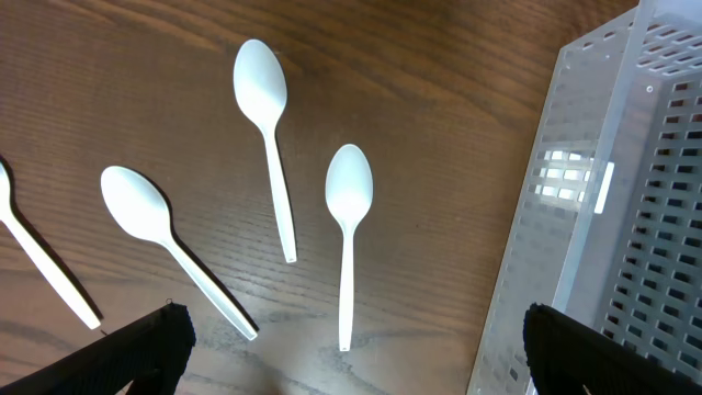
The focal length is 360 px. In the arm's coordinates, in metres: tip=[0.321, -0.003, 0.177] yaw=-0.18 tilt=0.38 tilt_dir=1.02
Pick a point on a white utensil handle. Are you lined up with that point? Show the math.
White utensil handle: pixel (47, 267)
Going straight down, the gripper lands at: (317, 216)
Error right in the picture ≈ -0.199 m
Error up in the picture ≈ -0.036 m
Picture right, in the arm's axes = (cos(yaw), sin(yaw)) = (cos(-0.18), sin(-0.18)) = (0.984, -0.179)
Picture up, in the arm's axes = (-sin(yaw), cos(yaw)) = (0.179, 0.984)
Move = error right * picture right + error up * picture up = -0.199 * (0.984, -0.179) + (-0.036) * (0.179, 0.984) = (-0.202, 0.000) m
Target = tip + move = (0.321, -0.003) + (-0.202, 0.000) = (0.119, -0.003) m
Distance to move = sqrt((-0.202)^2 + 0.000^2) = 0.202 m
Lined up (within 0.02 m)? 0.202 >= 0.02, so no
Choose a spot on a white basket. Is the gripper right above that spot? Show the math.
White basket: pixel (608, 264)
Going straight down, the gripper lands at: (317, 216)
Error right in the picture ≈ 0.259 m
Error up in the picture ≈ -0.045 m
Picture right, in the arm's axes = (cos(yaw), sin(yaw)) = (cos(-0.18), sin(-0.18)) = (0.984, -0.179)
Picture up, in the arm's axes = (-sin(yaw), cos(yaw)) = (0.179, 0.984)
Move = error right * picture right + error up * picture up = 0.259 * (0.984, -0.179) + (-0.045) * (0.179, 0.984) = (0.247, -0.091) m
Target = tip + move = (0.321, -0.003) + (0.247, -0.091) = (0.568, -0.094) m
Distance to move = sqrt(0.247^2 + (-0.091)^2) = 0.263 m
Lined up (within 0.02 m)? 0.263 >= 0.02, so no
